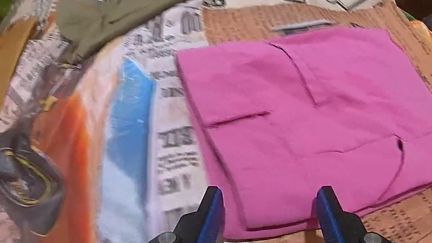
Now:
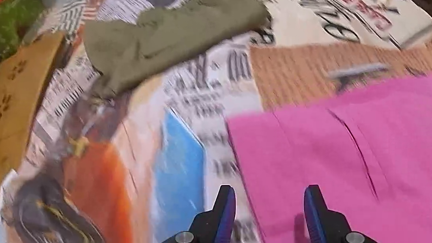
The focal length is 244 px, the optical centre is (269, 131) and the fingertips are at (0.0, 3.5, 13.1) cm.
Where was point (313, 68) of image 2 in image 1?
[260, 24]
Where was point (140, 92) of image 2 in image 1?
[103, 51]
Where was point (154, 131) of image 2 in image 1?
[113, 74]
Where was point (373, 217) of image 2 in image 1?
[312, 121]
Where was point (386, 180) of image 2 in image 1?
[327, 94]
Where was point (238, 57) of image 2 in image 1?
[191, 16]
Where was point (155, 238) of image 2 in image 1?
[106, 154]
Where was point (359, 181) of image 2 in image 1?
[297, 91]
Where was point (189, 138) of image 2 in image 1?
[142, 75]
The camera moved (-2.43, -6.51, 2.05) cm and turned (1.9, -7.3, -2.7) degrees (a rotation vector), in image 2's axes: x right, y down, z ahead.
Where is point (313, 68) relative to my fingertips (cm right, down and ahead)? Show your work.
Match in image 1: (260, 24)
Lens distortion: too large to triangulate
Depth ≈ 33.6 cm
Right of the camera ≈ 6.2 cm
Down from the camera ≈ -9.0 cm
Offset = (right, down, depth) − fingertips = (6.2, -9.0, 33.6) − (0.0, 3.5, 13.1) = (6.2, -12.5, 20.5) cm
Would closing now pinch that exact spot? no
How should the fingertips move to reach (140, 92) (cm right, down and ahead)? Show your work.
Match in image 1: (103, 51)
Lens distortion: too large to triangulate
Depth ≈ 29.7 cm
Right of the camera ≈ -17.8 cm
Down from the camera ≈ -5.4 cm
Offset = (right, down, depth) − fingertips = (-17.8, -5.4, 29.7) − (0.0, 3.5, 13.1) = (-17.8, -8.9, 16.6) cm
Would closing now pinch that exact spot? no
